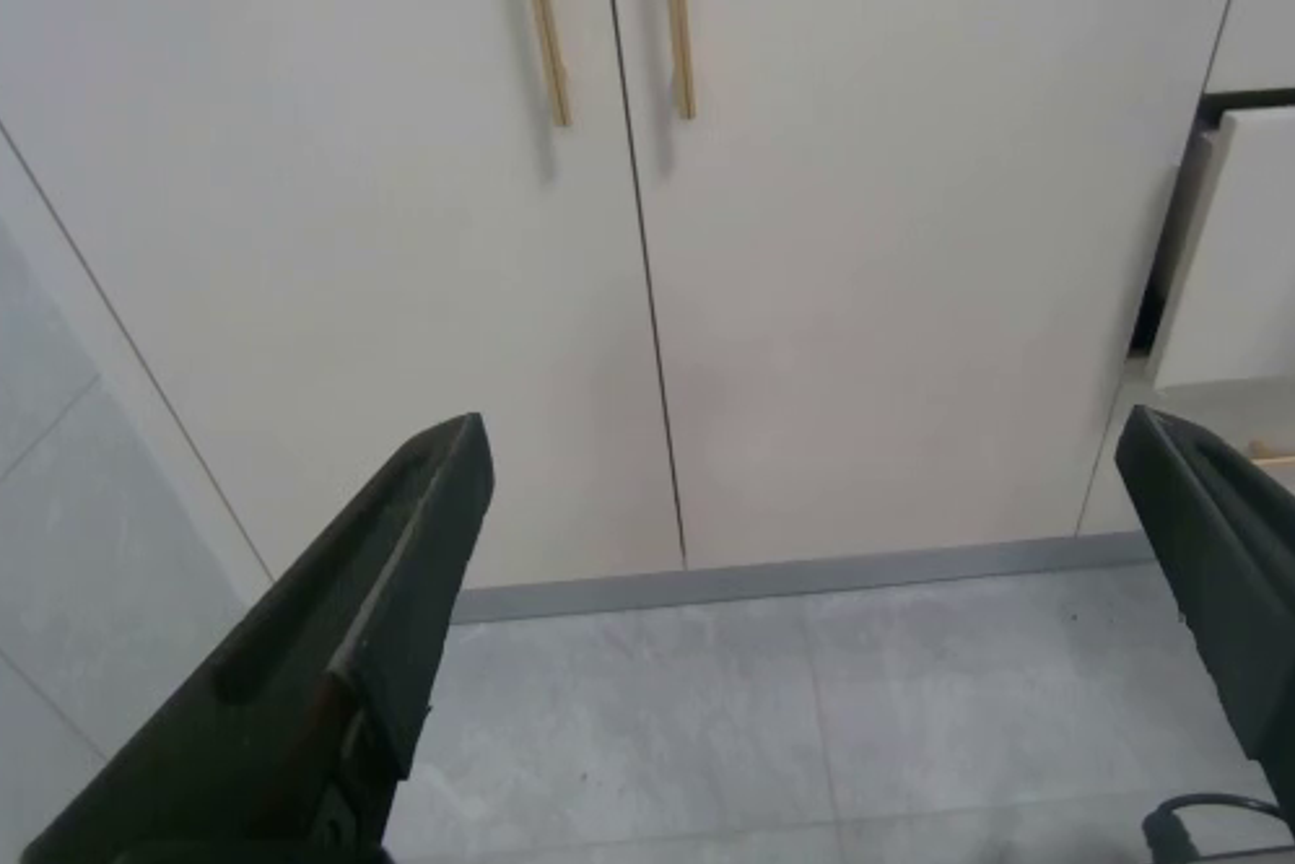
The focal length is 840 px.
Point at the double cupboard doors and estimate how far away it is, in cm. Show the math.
Position in the image: (699, 260)
Endpoints: (105, 291), (1137, 291)
Apparent size = 1137 - 105 = 1032 px
Actual size ≈ 80.9 cm
Depth = focal length · actual size / apparent size = 840 · 80.9 / 1032 = 65.8 cm
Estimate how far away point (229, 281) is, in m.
0.620
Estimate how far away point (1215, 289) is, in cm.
70.8
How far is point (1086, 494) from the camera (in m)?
0.853
